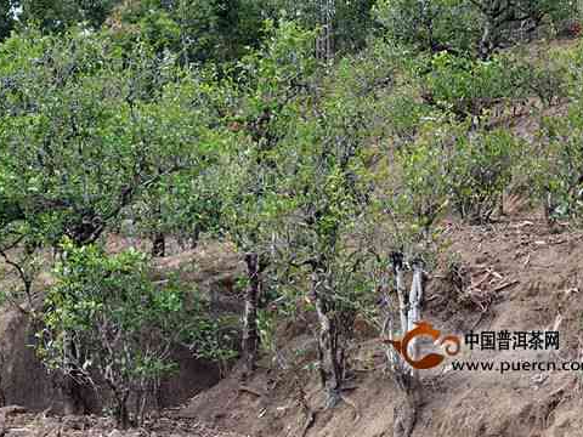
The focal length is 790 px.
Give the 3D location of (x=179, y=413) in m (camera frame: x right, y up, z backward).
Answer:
(-1.84, -3.20, -12.97)

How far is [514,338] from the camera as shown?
9.68m

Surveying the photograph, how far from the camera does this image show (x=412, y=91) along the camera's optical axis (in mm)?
15935

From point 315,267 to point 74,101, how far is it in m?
4.91

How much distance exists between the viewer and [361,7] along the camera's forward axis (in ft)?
107

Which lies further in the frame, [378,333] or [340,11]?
[340,11]

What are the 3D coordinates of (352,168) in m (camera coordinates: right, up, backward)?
(0.78, 0.64, -10.16)

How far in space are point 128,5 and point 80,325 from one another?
65.7 ft

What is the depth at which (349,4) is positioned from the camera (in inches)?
1269

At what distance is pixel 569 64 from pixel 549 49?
20.9 ft

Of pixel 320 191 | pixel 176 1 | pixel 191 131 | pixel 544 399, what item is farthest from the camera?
pixel 176 1

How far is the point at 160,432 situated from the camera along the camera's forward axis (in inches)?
453

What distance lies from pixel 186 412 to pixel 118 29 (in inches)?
695

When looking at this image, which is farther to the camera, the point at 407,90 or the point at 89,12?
the point at 89,12

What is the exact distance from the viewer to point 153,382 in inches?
512

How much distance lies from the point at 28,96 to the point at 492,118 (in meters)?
11.8

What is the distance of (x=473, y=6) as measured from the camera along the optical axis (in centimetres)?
2106

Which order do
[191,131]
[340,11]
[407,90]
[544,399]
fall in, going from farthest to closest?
[340,11] > [407,90] > [191,131] > [544,399]

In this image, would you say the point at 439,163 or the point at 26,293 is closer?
the point at 439,163

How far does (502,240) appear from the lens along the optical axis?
12150 millimetres

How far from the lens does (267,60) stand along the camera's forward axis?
41.8 ft

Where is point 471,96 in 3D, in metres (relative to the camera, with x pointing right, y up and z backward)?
(3.63, 2.46, -16.23)

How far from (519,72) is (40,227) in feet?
34.2
